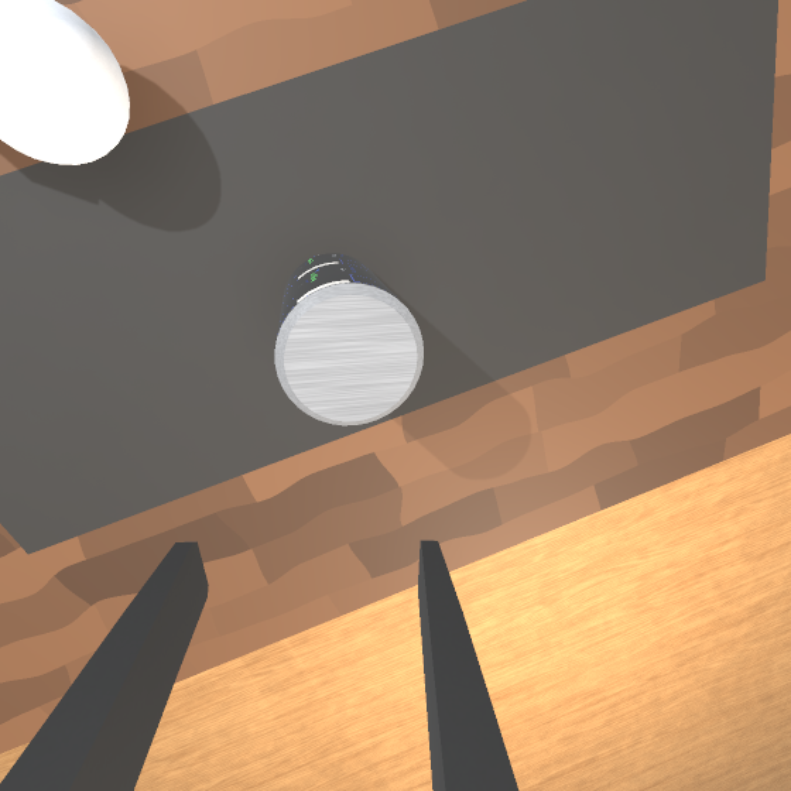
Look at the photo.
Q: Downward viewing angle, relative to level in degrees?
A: 65
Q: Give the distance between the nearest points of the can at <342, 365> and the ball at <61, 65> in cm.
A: 10.5
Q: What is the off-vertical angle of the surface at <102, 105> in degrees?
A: 28
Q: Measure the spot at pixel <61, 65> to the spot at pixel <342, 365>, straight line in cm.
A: 16.9
